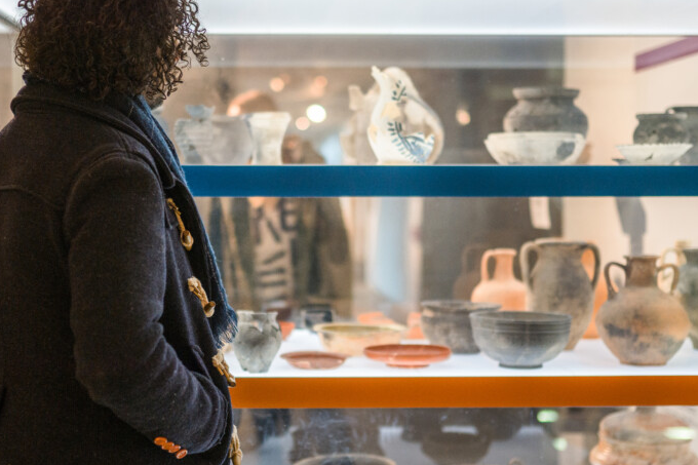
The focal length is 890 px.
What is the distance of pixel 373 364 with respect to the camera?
213 cm

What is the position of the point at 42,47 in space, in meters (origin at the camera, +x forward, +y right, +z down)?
(1.23, -0.43, -0.26)

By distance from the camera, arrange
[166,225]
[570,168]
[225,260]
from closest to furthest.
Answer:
[166,225]
[570,168]
[225,260]

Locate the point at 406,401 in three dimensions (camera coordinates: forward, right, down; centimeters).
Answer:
(194, 13, 37)

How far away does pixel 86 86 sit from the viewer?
1.24m

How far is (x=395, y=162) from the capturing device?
2.17 meters

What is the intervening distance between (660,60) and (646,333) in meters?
0.88

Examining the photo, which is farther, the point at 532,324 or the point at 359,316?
the point at 359,316

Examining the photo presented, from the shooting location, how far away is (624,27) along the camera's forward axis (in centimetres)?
254

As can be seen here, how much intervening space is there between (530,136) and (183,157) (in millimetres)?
814

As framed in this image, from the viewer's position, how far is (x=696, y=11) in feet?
7.81

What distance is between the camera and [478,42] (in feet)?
8.35

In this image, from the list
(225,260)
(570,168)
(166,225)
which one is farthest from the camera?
(225,260)

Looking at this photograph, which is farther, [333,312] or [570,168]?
[333,312]

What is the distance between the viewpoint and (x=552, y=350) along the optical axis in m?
2.09

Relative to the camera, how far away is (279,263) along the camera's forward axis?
2489 millimetres

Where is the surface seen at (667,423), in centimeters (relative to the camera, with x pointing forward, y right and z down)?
(252, 88, 53)

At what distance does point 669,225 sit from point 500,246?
494 millimetres

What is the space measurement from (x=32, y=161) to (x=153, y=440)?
42cm

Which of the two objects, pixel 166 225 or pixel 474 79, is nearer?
pixel 166 225

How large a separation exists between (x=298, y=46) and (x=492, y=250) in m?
0.79

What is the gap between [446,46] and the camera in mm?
2533

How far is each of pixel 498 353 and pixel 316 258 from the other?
644 millimetres
